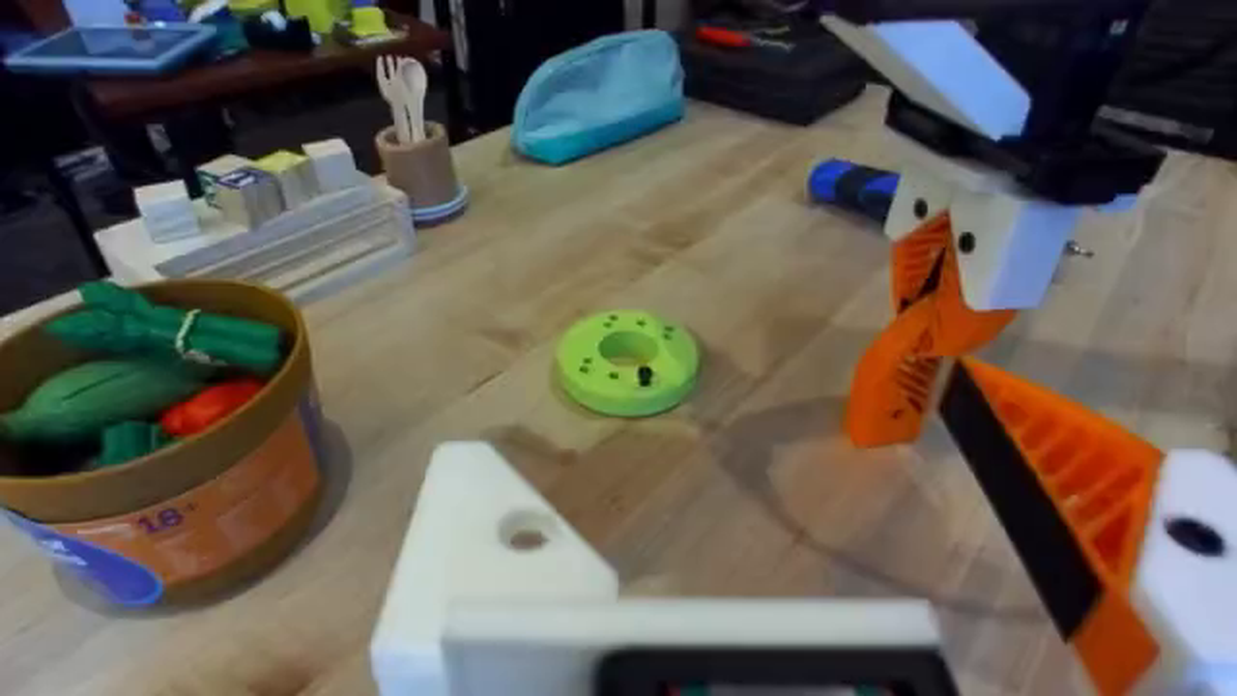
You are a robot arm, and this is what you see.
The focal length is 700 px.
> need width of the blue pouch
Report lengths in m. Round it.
About 0.10 m.
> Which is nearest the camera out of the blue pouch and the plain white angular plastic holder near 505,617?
The plain white angular plastic holder.
